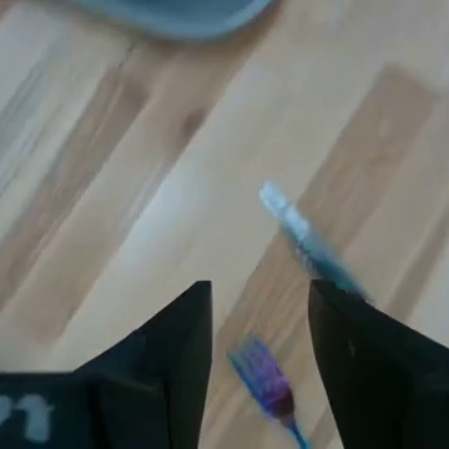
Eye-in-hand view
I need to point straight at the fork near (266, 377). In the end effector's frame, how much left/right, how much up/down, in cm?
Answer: 1.5 right / 13.0 down
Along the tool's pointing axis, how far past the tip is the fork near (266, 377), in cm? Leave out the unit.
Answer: 12.3
